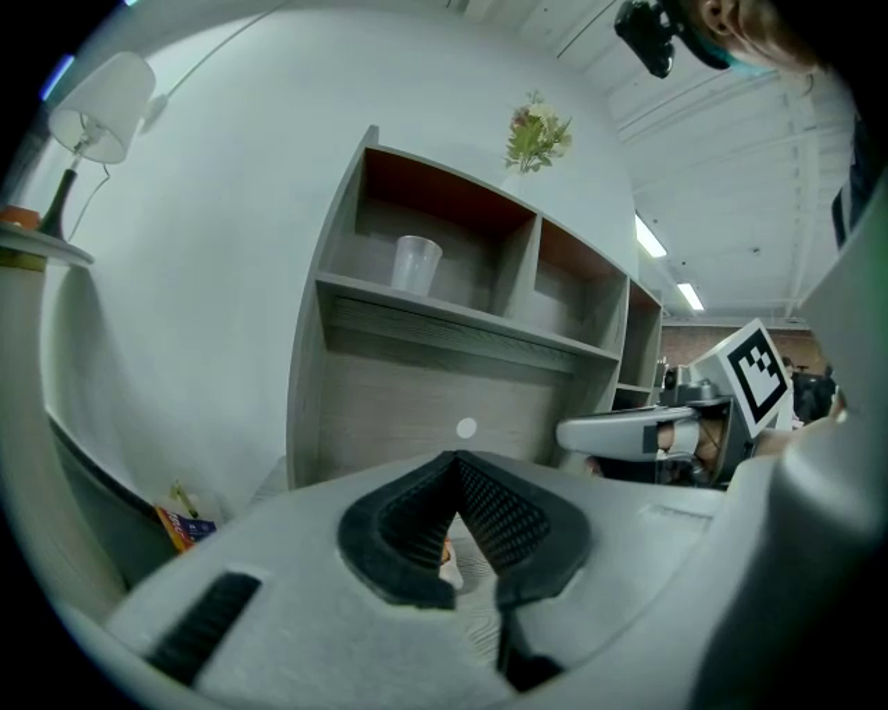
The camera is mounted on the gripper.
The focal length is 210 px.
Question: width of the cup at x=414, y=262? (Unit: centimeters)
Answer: Close to 5.6 centimeters.

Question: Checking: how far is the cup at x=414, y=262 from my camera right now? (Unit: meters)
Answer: Depth: 0.262 meters.

